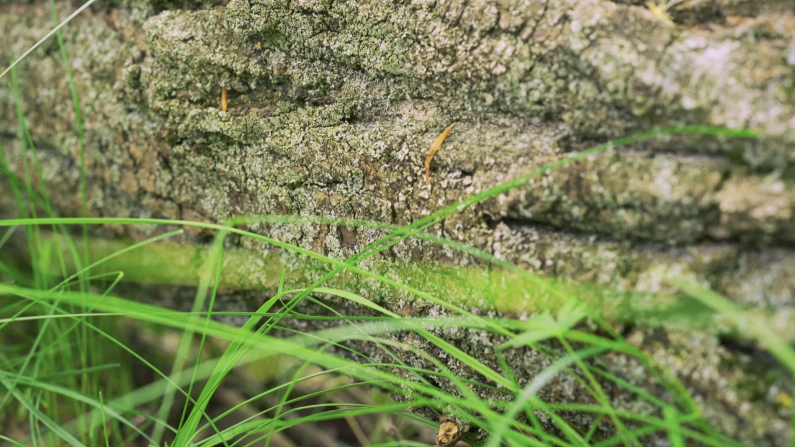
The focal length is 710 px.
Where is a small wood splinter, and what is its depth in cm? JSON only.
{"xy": [435, 151], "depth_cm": 23.8}
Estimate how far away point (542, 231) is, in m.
0.23
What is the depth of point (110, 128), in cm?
32.2
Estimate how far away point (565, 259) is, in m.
0.22
